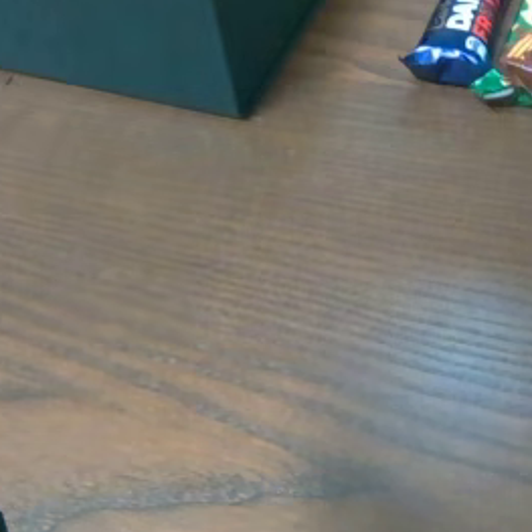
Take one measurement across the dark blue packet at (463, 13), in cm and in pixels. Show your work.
Real size ≈ 2.9 cm
Edge pixels: (440, 0), (495, 32)
Apparent size = √((495 - 440)² + (32 - 0)²) = 64 px
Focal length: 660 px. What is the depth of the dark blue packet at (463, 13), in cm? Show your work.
Depth = focal length · real size / apparent size = 660 · 2.9 / 64 = 29.9 cm
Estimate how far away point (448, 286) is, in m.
0.234
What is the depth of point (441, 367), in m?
0.217
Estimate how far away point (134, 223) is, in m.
0.261
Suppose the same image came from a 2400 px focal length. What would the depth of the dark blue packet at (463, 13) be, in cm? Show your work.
Depth = focal length · real size / apparent size = 2400 · 2.9 / 64 = 108.8 cm
